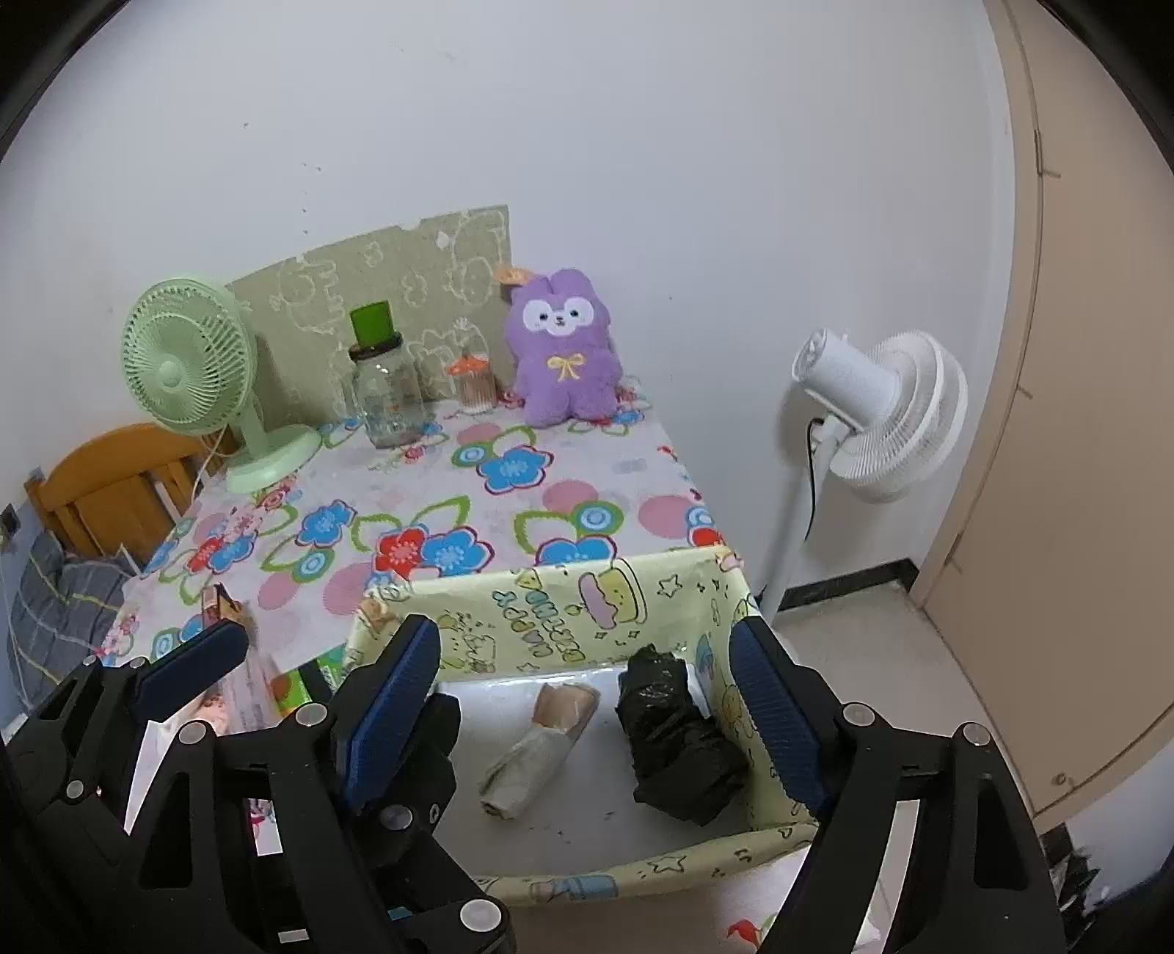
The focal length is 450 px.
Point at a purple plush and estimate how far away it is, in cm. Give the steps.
Pixel: (556, 323)
Endpoints: (514, 355), (609, 339)
Span in pixels = √((609 - 514)² + (355 - 339)²) = 96 px
Physical span ≈ 12.2 cm
Depth = focal length · physical span / span in pixels = 450 · 12.2 / 96 = 57.2 cm
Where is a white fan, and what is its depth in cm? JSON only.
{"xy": [894, 402], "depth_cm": 52.8}
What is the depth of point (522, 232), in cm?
54.2
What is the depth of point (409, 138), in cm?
43.0
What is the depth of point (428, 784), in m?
0.08
